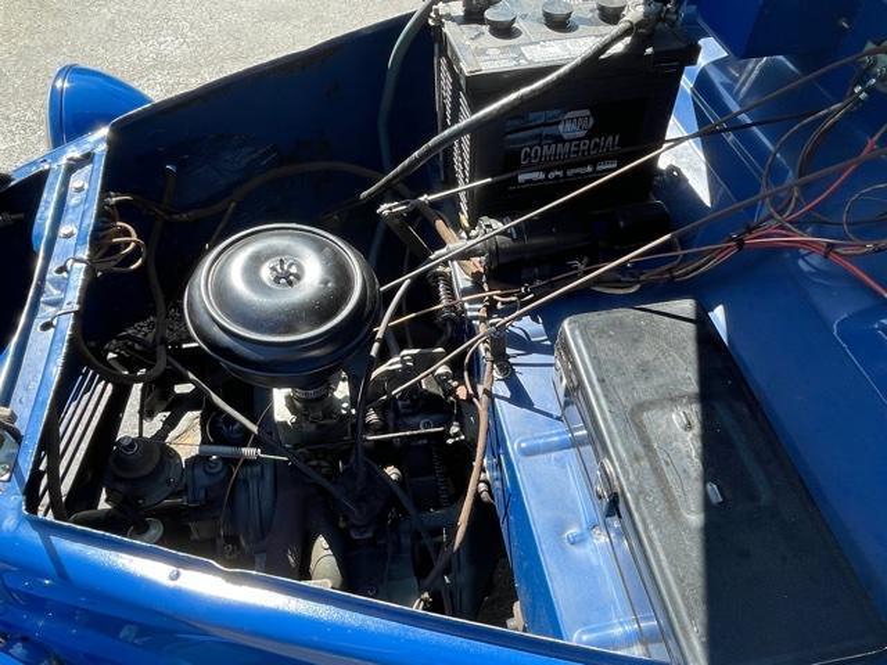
Quick check: width of the round black air cleaner?
A) 0.31 meters
B) 0.21 meters
Answer: B
Estimate the distance from the camera to the round black air cleaner.
A) 3.61 meters
B) 2.14 meters
C) 1.27 meters
D) 6.08 meters
Answer: C
